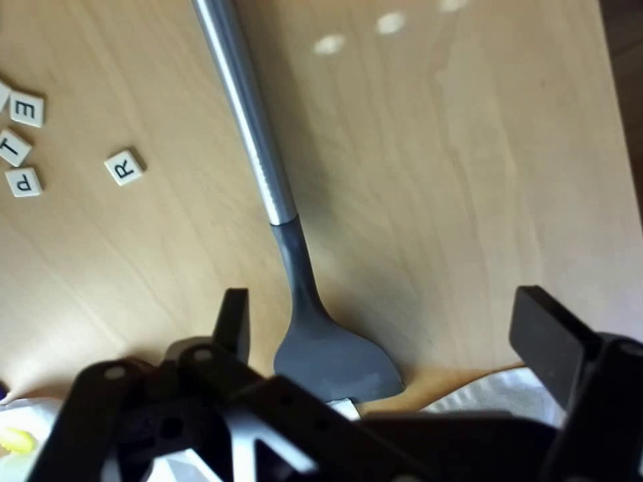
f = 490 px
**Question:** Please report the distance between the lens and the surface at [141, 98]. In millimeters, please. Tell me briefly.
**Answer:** Relative to the camera, the surface at [141, 98] sits at a depth of 287 mm.

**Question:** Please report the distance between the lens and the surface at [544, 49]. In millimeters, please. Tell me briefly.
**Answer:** Relative to the camera, the surface at [544, 49] sits at a depth of 272 mm.

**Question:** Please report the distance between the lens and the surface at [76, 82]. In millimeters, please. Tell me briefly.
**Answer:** Relative to the camera, the surface at [76, 82] sits at a depth of 283 mm.

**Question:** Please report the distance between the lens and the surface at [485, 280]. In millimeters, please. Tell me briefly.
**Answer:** Relative to the camera, the surface at [485, 280] sits at a depth of 338 mm.

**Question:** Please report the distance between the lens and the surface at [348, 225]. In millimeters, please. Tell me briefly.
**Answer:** Relative to the camera, the surface at [348, 225] sits at a depth of 322 mm.

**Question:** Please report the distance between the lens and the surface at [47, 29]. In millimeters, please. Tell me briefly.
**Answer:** Relative to the camera, the surface at [47, 29] sits at a depth of 270 mm.

